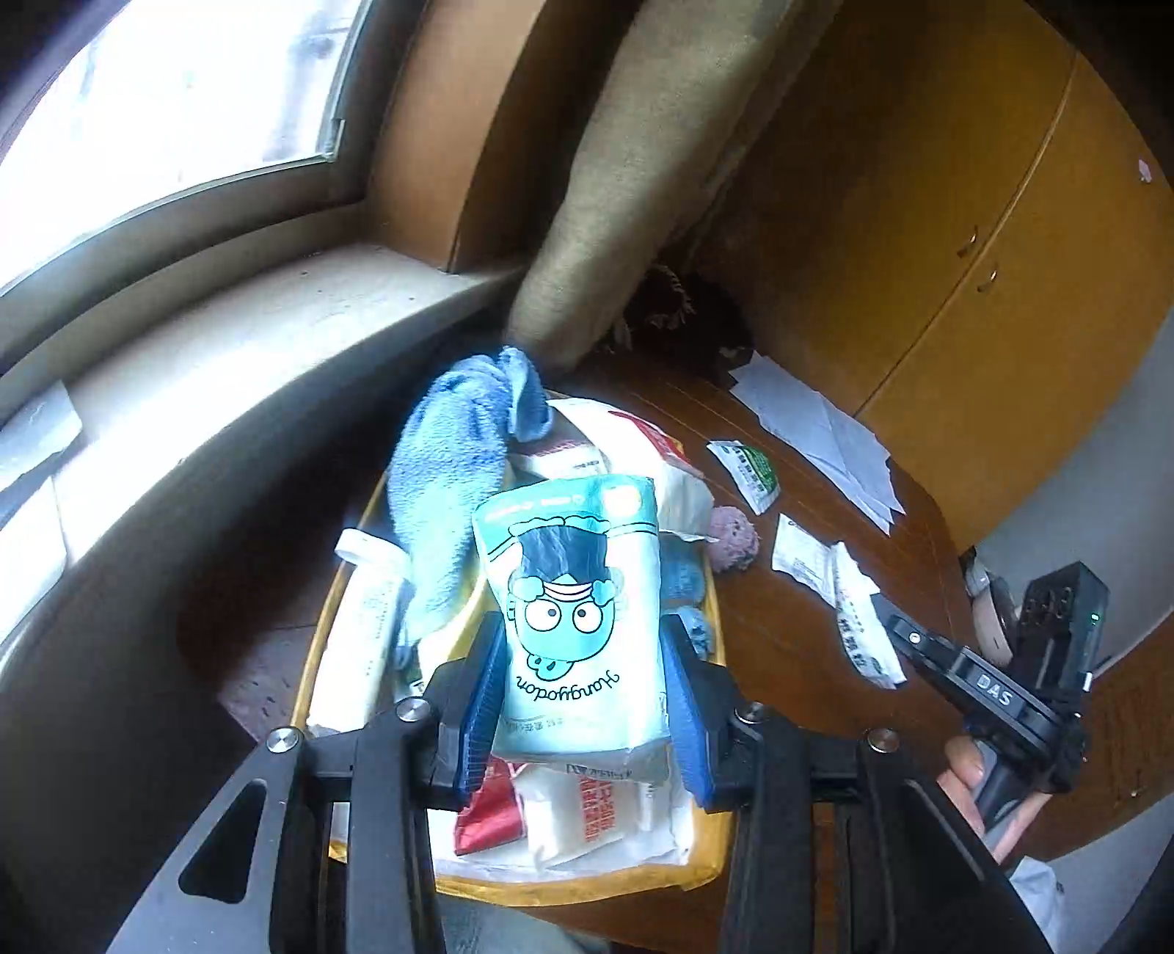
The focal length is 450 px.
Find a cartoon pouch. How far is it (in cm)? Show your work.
Pixel: (569, 551)
Opposite edges: (507, 634), (657, 626)
Apparent size = sqrt((657 - 507)**2 + (634 - 626)**2) = 150 px
Actual size ~ 3.8 cm
Depth = focal length * actual size / apparent size = 450 * 3.8 / 150 = 11.4 cm
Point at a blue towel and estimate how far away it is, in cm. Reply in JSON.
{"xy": [446, 465], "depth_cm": 20.8}
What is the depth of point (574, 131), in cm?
24.8
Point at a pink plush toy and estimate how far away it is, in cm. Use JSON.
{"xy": [735, 548], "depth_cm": 31.9}
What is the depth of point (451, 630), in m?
0.162
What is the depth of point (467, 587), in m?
0.175
